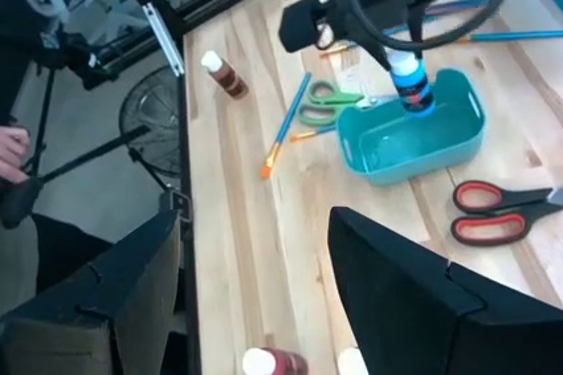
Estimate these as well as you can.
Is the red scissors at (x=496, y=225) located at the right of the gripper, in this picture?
yes
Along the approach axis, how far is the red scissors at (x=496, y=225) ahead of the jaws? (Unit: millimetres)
The gripper's remaining advance to be level with the red scissors at (x=496, y=225) is 297mm.
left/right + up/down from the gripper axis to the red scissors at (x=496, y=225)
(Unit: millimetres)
The in-plane displacement from the gripper axis to the red scissors at (x=496, y=225) amounts to 276mm right and 169mm down.
